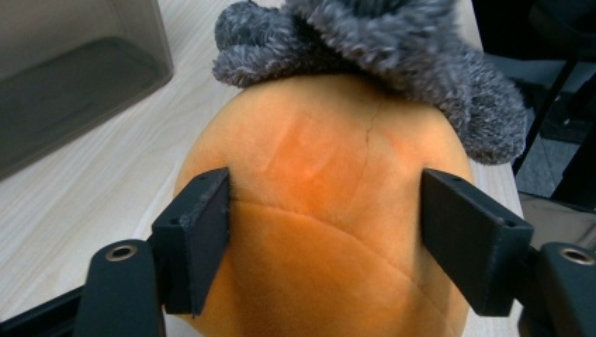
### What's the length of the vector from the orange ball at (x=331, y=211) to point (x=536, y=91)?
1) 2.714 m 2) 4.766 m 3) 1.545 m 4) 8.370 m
3

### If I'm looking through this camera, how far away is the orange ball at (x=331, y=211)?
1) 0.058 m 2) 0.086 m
2

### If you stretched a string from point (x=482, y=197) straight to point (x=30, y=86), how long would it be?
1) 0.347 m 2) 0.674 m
1

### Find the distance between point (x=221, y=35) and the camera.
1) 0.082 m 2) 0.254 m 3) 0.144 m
3

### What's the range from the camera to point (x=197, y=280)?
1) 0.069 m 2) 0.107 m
1

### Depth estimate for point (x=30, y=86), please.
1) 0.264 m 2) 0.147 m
1

